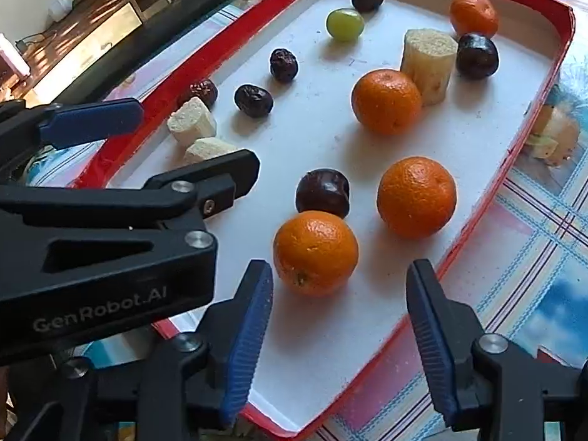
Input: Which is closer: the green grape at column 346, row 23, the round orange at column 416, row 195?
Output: round orange
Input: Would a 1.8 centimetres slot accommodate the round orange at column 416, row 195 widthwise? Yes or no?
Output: No.
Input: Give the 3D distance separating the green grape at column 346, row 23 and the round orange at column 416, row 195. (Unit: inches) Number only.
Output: 5.6
